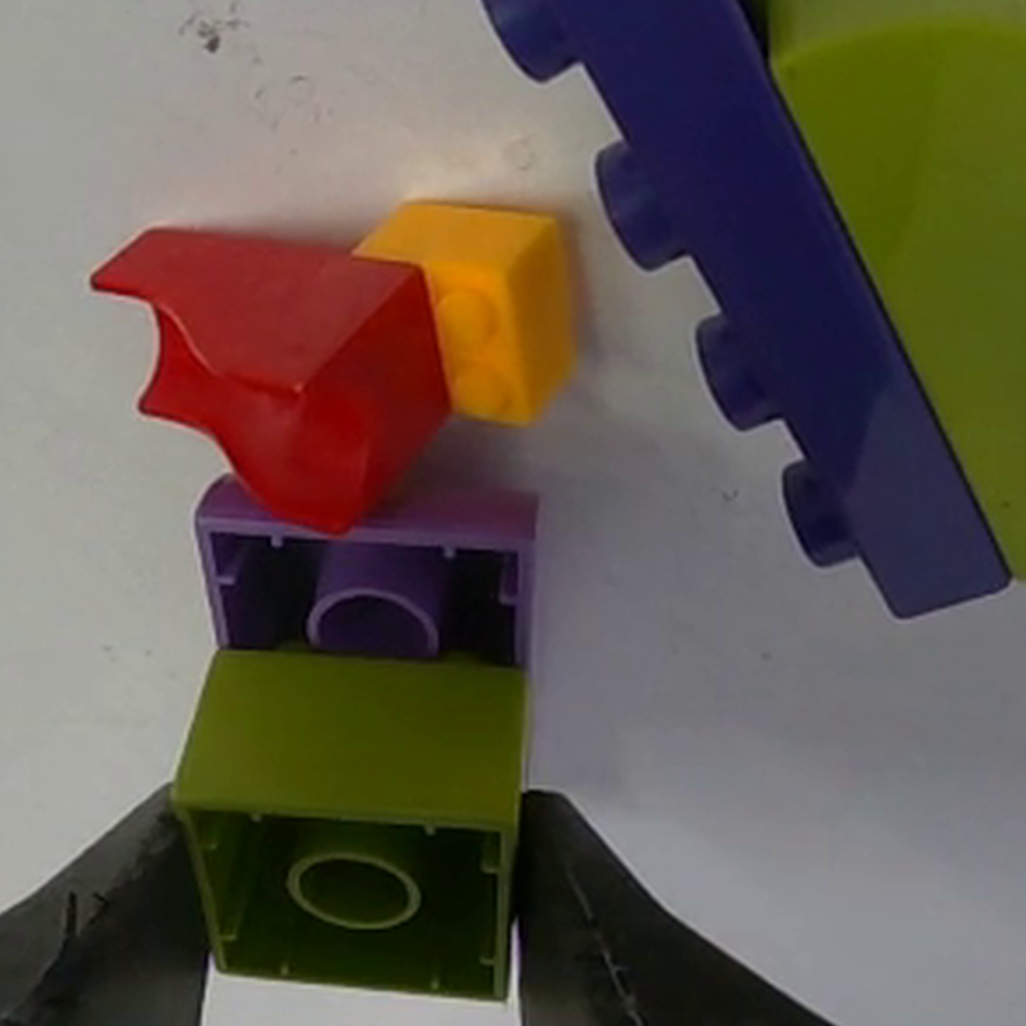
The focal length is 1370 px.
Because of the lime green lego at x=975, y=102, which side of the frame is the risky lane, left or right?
right
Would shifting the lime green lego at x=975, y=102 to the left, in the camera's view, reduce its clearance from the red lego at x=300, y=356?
yes
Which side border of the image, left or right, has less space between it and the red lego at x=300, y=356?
left
